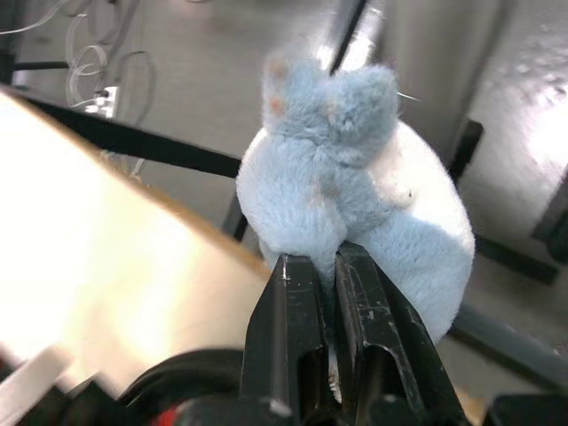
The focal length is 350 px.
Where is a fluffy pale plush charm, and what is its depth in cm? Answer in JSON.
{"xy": [334, 172], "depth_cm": 9.1}
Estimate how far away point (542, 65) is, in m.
0.711
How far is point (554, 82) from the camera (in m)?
0.700
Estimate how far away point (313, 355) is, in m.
0.059
